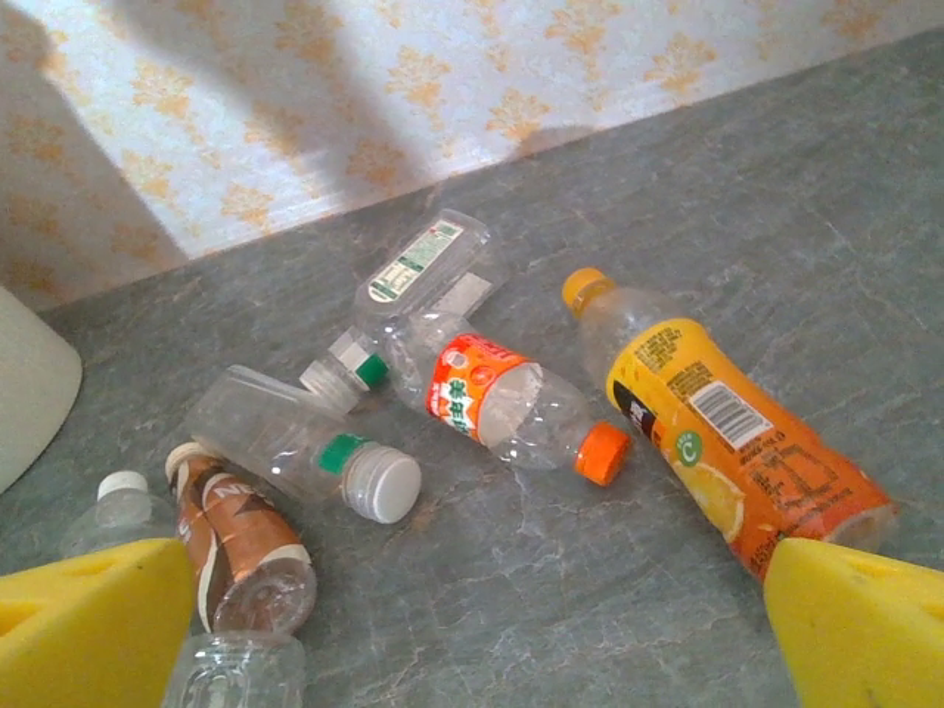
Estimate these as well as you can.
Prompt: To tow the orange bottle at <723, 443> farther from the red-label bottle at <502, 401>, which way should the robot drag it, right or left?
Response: right

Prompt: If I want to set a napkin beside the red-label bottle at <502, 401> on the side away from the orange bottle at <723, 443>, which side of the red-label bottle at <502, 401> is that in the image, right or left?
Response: left

